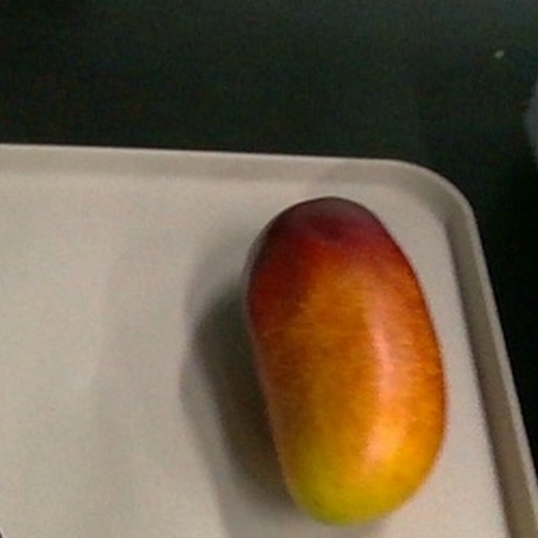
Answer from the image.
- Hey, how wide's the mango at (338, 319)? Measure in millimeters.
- Best guess: 56 mm.
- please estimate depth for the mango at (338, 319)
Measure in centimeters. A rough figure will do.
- Approximately 26 cm.
